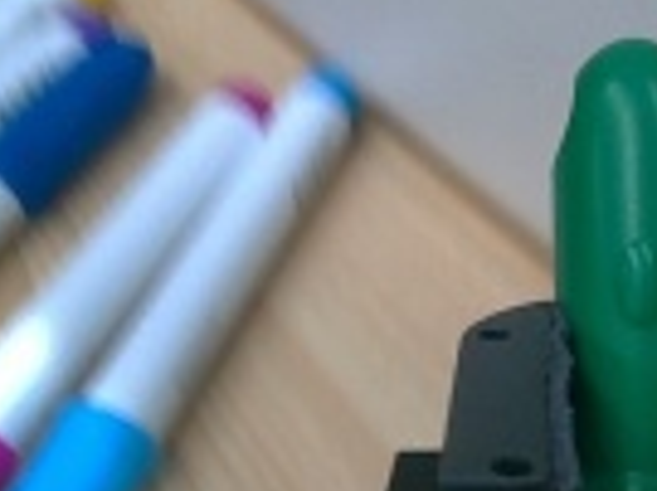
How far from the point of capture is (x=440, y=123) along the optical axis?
20.9 cm

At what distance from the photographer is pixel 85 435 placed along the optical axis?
177 millimetres

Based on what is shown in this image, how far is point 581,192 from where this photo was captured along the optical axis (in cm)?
10.3

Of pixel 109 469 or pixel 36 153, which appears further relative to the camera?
pixel 36 153

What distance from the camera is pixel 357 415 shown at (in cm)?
19.0

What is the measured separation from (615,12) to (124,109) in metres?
0.129

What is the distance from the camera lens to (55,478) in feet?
0.568

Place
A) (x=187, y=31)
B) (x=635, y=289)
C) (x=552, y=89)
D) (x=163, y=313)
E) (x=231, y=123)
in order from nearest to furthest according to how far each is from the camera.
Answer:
(x=635, y=289), (x=552, y=89), (x=163, y=313), (x=231, y=123), (x=187, y=31)

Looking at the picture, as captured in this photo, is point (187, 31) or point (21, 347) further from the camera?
point (187, 31)

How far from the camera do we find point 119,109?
0.241 meters

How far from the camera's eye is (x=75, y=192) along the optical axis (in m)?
0.238

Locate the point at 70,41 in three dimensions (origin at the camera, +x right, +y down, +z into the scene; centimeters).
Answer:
(-5.4, -4.4, 24.9)

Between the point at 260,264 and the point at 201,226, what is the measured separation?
0.013m

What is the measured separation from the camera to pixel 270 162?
0.215 meters

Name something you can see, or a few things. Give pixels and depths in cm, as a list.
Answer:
- green-capped marker (639,318): 9.4 cm

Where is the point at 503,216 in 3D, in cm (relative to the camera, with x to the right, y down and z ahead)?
(3.6, -0.6, 21.3)

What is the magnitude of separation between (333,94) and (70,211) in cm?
5.9
